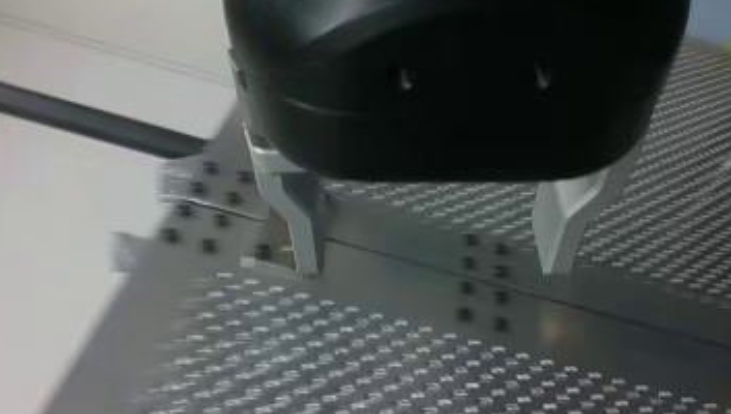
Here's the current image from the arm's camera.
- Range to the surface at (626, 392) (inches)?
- 18.9 inches
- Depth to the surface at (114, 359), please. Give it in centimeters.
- 40.6 centimeters
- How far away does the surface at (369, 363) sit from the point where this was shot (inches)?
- 17.6 inches
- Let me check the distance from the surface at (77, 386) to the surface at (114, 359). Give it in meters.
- 0.027 meters
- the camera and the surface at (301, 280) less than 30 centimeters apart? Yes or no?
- no
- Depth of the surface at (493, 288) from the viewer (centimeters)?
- 53.0 centimeters
